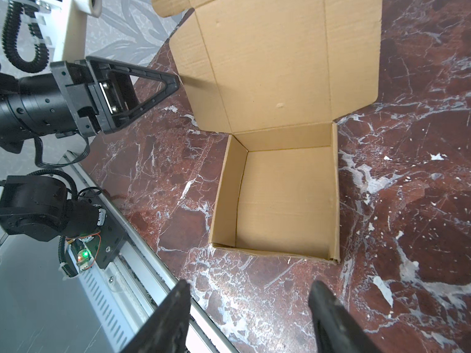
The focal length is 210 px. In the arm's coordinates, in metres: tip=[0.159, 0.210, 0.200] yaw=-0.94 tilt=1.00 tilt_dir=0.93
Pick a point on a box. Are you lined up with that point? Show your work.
Box: pixel (286, 195)
Where the gripper would land if it went straight down: (311, 285)
Error right in the image ≈ -0.020 m
Error up in the image ≈ 0.109 m
Image right, in the arm's axes = (cos(yaw), sin(yaw)) = (cos(-0.94), sin(-0.94)) = (0.590, -0.808)
Image up, in the arm's axes = (-sin(yaw), cos(yaw)) = (0.808, 0.590)
Move = error right · image right + error up · image up = -0.020 · (0.590, -0.808) + 0.109 · (0.808, 0.590) = (0.076, 0.080) m
Goal = tip + move = (0.159, 0.210) + (0.076, 0.080) = (0.235, 0.290) m
Length of the move = √(0.076² + 0.080²) = 0.110 m
Lined up (within 0.02 m)? 0.110 ≥ 0.02, so no
